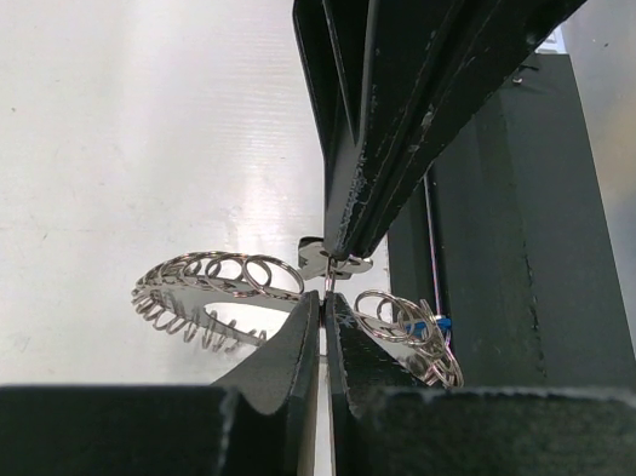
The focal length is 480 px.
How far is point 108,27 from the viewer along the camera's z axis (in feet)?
1.185

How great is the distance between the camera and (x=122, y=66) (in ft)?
1.154

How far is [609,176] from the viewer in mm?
358

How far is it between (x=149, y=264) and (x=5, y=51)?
195 millimetres

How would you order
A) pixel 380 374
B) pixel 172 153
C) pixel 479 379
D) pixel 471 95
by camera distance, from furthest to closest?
1. pixel 172 153
2. pixel 479 379
3. pixel 471 95
4. pixel 380 374

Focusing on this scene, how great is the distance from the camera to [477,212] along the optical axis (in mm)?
339

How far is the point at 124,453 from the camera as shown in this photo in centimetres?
3.1

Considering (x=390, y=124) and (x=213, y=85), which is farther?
(x=213, y=85)

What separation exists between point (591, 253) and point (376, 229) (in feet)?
0.875

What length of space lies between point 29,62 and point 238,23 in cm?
15.3

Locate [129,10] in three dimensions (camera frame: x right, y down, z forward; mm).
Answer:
(-145, -175, 368)

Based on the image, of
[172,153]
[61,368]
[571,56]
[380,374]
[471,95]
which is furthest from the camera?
[571,56]

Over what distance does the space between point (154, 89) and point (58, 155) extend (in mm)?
81

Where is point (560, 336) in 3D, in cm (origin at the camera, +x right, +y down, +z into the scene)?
(16.3, 6.6, 31.4)

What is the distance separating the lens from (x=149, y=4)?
37.2 centimetres

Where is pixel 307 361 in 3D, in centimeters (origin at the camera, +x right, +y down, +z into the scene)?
(-0.2, 2.4, 9.2)

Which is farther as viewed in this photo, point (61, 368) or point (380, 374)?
point (61, 368)

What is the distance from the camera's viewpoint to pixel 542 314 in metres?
0.318

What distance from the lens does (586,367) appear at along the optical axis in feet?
1.011

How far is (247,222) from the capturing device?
0.322 metres

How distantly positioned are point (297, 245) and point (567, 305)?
19.0 cm

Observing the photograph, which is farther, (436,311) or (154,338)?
(436,311)

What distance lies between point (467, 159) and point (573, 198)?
0.084 m
